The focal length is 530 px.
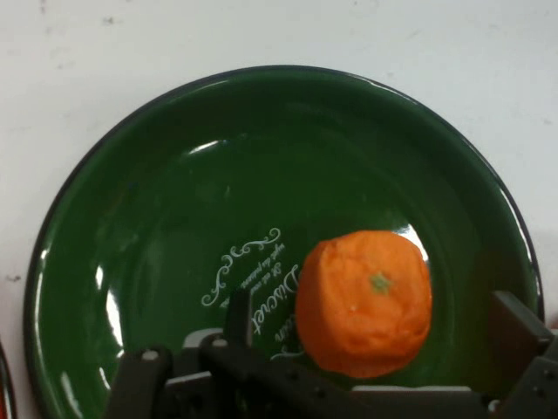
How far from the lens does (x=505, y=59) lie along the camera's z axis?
307mm

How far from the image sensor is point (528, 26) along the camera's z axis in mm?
314

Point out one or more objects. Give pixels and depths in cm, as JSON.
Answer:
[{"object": "orange", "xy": [366, 301], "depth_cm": 21.7}, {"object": "green plate", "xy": [175, 201], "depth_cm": 26.9}]

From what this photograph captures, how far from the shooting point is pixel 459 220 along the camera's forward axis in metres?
0.259

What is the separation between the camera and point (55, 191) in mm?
281

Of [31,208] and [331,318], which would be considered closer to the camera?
[331,318]

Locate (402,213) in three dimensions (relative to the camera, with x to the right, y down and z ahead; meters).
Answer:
(0.063, 0.002, 0.269)

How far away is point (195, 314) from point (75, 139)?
0.396ft

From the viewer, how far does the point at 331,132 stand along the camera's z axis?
27.9 centimetres

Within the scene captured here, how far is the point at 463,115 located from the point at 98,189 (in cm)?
19.7

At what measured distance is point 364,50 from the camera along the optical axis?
1.014ft

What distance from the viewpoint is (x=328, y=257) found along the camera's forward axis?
0.749ft

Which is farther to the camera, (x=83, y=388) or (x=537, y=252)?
(x=537, y=252)

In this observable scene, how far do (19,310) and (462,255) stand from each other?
0.216 meters

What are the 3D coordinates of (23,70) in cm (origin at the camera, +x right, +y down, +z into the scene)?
(-14.8, -8.0, 30.7)

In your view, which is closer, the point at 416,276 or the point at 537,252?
the point at 416,276

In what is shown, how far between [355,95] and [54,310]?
0.573 ft

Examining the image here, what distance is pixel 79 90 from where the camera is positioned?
0.302 m
